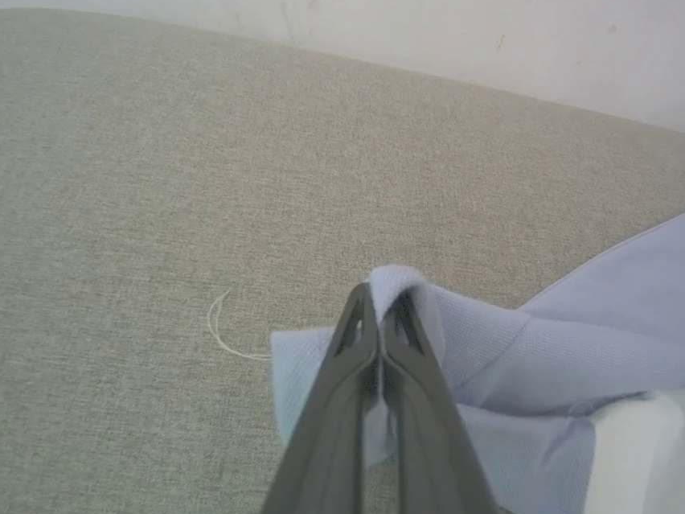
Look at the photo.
How far back from the lens is point (x=86, y=502) (cm)? -> 15.8 centimeters.
Tell me the distance from the viewpoint to point (x=363, y=41). I need it in cm. -> 50.4 centimeters.
the depth at point (x=168, y=403) (cm)? -> 17.8 centimeters.
